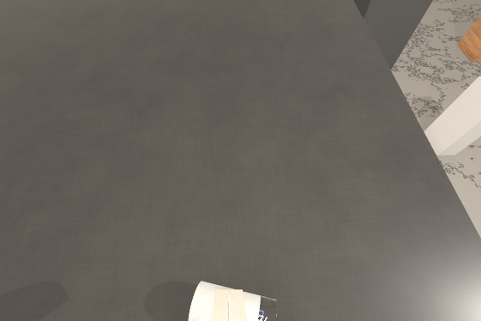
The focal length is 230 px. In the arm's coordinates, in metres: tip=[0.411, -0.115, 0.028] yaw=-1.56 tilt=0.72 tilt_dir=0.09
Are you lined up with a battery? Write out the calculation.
Battery: at (255, 312)
Going straight down, the gripper lands at: (236, 303)
Error right in the picture ≈ 0.014 m
Error up in the picture ≈ -0.006 m
Picture right, in the arm's axes = (cos(yaw), sin(yaw)) = (cos(-1.56), sin(-1.56)) = (0.011, -1.000)
Picture up, in the arm's axes = (-sin(yaw), cos(yaw)) = (1.000, 0.011)
Move = error right · picture right + error up · picture up = 0.014 · (0.011, -1.000) + (-0.006) · (1.000, 0.011) = (-0.006, -0.014) m
Goal = tip + move = (0.411, -0.115) + (-0.006, -0.014) = (0.405, -0.129) m
Length of the move = √((-0.006)² + (-0.014)²) = 0.015 m
Lined up (within 0.02 m)? 0.015 < 0.02, so yes
